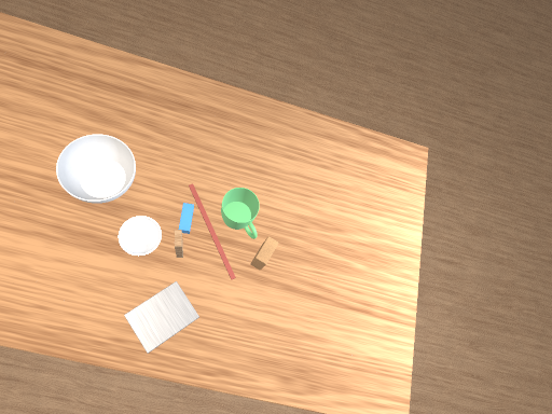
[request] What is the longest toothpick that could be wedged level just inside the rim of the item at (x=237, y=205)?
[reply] 80mm
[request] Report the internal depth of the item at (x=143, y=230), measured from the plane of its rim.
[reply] 21mm
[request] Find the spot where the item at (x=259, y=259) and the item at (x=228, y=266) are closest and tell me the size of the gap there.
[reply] 43mm
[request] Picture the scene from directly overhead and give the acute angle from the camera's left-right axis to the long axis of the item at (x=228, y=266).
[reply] 63 deg
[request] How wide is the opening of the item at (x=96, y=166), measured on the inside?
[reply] 150mm
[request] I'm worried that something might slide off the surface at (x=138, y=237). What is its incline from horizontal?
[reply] 2 deg
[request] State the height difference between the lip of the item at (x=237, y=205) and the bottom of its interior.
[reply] 75mm
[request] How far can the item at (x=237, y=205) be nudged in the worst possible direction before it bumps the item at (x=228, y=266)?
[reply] 28mm
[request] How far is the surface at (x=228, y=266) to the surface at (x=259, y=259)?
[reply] 94mm
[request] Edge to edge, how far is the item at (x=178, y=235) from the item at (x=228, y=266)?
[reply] 65mm
